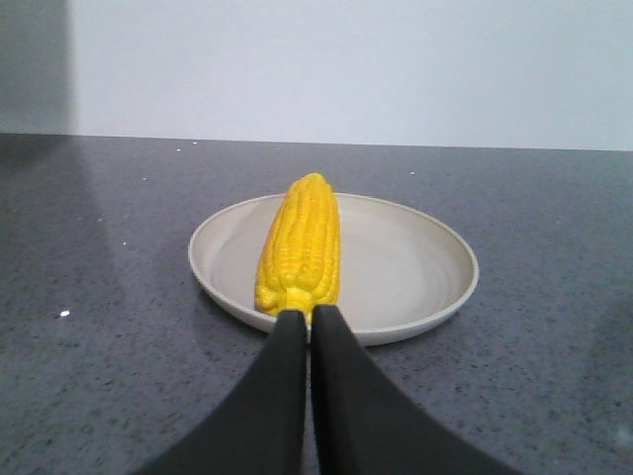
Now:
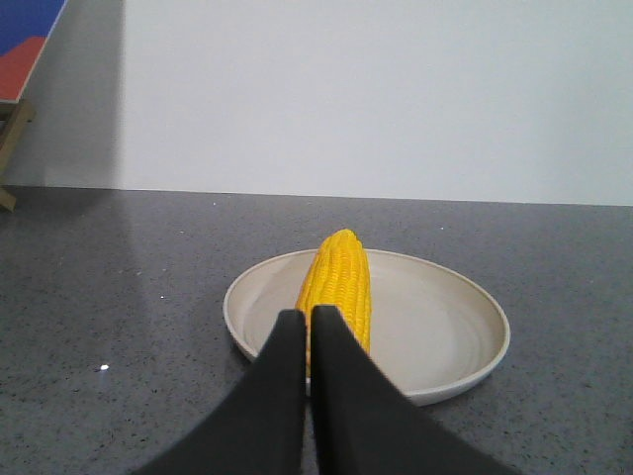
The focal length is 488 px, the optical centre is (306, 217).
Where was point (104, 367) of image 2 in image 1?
[64, 313]
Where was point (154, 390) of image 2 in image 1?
[118, 335]
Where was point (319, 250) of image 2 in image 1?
[288, 194]
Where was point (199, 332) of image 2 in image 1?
[164, 278]
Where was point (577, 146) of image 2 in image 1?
[547, 90]
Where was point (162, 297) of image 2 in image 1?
[125, 243]
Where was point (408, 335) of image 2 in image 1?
[379, 276]
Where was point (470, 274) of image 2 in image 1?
[439, 217]
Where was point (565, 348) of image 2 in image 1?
[531, 286]
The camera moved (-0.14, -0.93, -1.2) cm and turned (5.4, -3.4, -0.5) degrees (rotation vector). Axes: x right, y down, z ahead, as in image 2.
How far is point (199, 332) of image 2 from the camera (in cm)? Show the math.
Same point in image 1: (164, 278)
Lens distortion: small
Corrected for the turn = (164, 278) rotated by (-5.4, 3.4, 0.5) degrees = (192, 323)
Shift in y = 323 - 332 = -9 px, too small to triangulate
Estimated depth: about 35.5 cm
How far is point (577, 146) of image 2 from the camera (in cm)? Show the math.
Same point in image 1: (547, 90)
Lens distortion: small
Corrected for the turn = (547, 90) rotated by (-5.4, 3.4, 0.5) degrees = (580, 137)
Shift in y = 137 - 146 = -9 px, too small to triangulate
Estimated depth: about 65.3 cm
